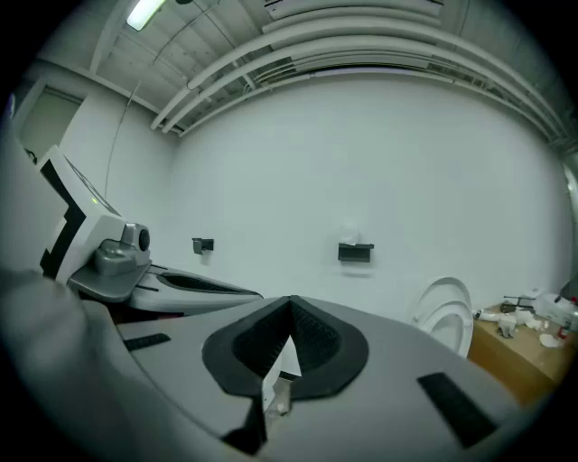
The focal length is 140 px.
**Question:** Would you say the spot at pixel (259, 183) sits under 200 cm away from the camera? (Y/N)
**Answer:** Y.

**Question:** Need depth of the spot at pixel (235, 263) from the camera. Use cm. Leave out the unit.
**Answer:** 97.0

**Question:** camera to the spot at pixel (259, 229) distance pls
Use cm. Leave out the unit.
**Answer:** 91.8

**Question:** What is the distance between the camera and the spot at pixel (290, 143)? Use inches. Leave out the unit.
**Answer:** 35.3

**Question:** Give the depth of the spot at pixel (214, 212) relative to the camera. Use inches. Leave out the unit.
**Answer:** 43.1

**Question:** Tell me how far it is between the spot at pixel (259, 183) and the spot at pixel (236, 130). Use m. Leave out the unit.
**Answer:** 0.735

